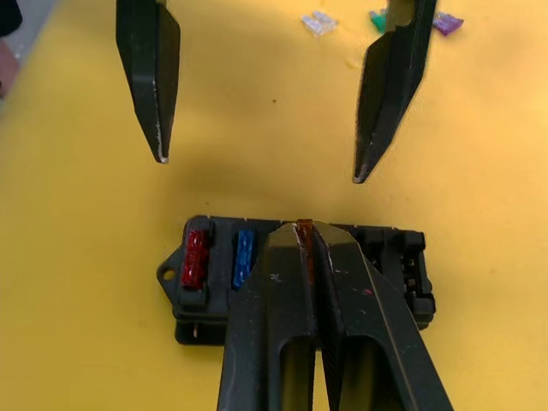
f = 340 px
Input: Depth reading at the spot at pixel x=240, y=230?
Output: 128 mm
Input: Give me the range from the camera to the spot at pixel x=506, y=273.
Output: 152 mm
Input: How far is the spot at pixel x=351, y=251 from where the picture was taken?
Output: 75 mm
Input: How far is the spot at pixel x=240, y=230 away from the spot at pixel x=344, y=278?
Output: 66 mm
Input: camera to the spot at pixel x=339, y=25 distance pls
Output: 215 mm
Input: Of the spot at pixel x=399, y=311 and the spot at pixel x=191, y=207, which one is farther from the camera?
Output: The spot at pixel x=191, y=207
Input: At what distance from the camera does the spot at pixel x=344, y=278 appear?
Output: 68 mm
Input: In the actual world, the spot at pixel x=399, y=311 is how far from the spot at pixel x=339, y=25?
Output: 205 mm
